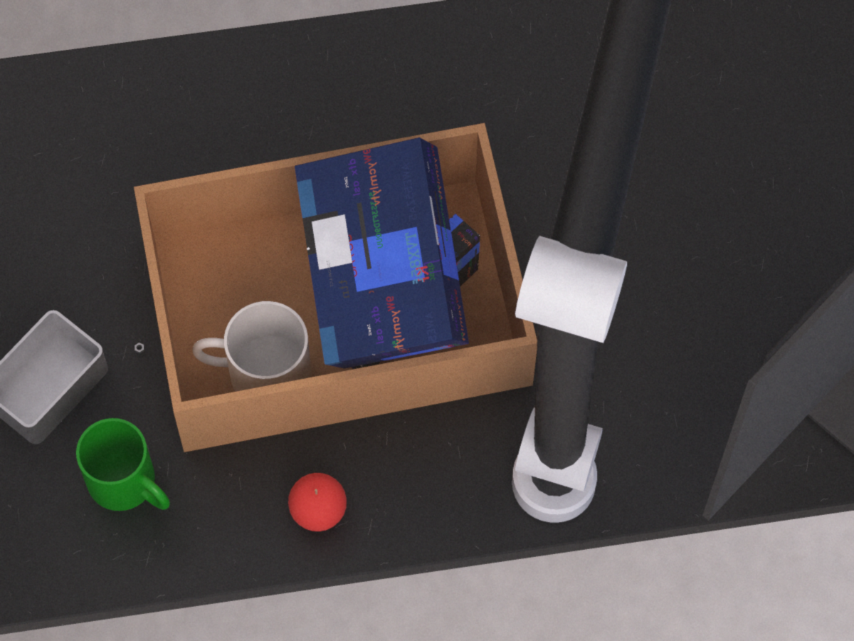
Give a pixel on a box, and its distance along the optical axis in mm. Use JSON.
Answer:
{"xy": [381, 253], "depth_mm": 2491}

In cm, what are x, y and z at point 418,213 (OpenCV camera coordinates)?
(-0.8, -10.9, 248.3)

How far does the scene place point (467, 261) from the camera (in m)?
2.63

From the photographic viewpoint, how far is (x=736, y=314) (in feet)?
8.76

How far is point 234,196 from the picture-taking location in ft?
8.66

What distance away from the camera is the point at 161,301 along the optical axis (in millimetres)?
2542

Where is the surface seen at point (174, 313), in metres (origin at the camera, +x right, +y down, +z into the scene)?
(-0.274, -0.007, 2.663)

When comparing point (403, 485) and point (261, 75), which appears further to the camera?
point (261, 75)

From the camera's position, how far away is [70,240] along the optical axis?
2700 millimetres

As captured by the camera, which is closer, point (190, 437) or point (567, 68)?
point (190, 437)

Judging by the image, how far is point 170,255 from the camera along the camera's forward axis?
2690 millimetres

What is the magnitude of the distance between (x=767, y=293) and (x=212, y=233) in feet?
2.01

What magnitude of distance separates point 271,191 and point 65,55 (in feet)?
1.07

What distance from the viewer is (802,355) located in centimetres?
221.9

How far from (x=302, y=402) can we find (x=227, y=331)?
10.9 cm

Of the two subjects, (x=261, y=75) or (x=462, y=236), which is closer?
(x=462, y=236)

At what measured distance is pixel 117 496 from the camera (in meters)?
2.54

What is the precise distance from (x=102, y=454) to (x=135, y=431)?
3.33 inches
